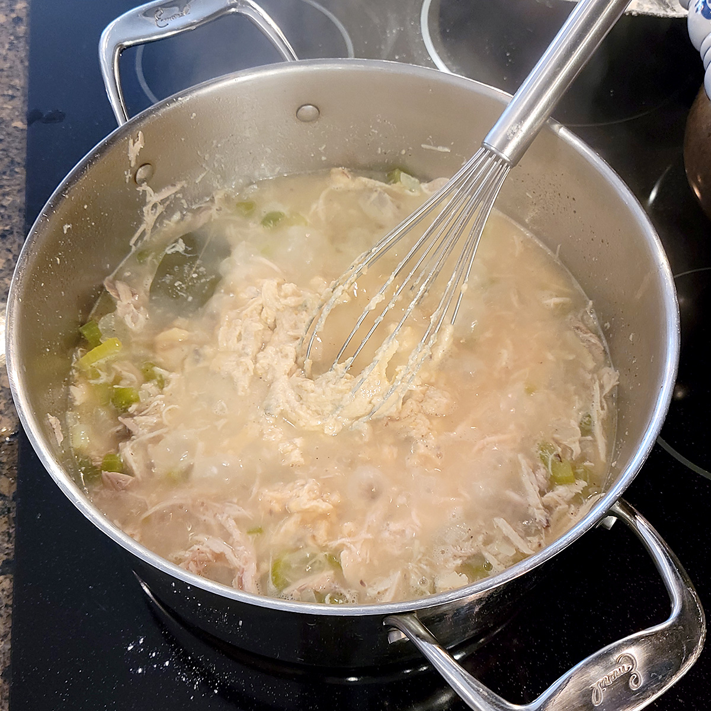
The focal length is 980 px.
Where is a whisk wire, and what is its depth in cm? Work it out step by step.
Pixel: (445, 298)
Opposite edges: (368, 417), (509, 167)
Apparent size = √((509 - 368)² + (417 - 167)²) = 287 px
True size ≈ 13.7 cm
Distance from the camera = focal length × true size / apparent size = 980 × 13.7 / 287 = 46.8 cm
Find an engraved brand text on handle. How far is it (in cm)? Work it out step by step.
Pixel: (615, 675)
Opposite edges: (592, 696), (636, 662)
Apparent size = √((636 - 592)² + (696 - 662)²) = 56 px
True size ≈ 1.9 cm
Distance from the camera = focal length × true size / apparent size = 980 × 1.9 / 56 = 33.2 cm
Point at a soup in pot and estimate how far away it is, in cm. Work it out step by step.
Pixel: (315, 441)
Opposite edges: (71, 373), (614, 429)
Apparent size = √((614 - 71)² + (429 - 373)²) = 546 px
True size ≈ 26.0 cm
Distance from the camera = focal length × true size / apparent size = 980 × 26.0 / 546 = 46.7 cm
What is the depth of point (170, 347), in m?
0.492
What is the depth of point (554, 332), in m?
0.504
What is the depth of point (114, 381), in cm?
48.2
